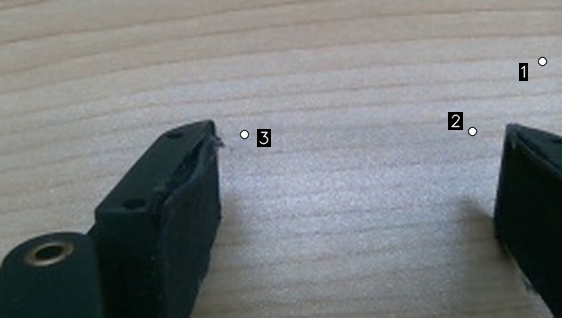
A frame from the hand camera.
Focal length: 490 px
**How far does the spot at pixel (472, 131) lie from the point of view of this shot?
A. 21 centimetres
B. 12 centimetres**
B

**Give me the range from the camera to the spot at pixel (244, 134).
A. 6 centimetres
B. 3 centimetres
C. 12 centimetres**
C

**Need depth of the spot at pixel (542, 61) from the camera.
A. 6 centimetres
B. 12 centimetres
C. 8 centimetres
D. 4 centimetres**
B

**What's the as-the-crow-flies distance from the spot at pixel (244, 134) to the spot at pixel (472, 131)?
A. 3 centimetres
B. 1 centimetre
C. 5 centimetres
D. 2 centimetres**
C

